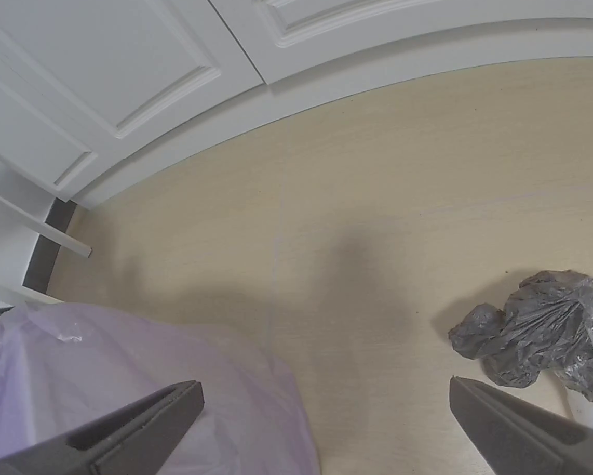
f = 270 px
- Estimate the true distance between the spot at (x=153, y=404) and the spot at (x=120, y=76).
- Best guess: 533 millimetres.
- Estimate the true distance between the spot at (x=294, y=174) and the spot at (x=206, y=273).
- Best guess: 199 millimetres.
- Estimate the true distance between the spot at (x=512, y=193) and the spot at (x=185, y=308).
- Best guess: 459 millimetres.
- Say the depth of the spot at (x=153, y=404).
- Estimated at 69 millimetres.
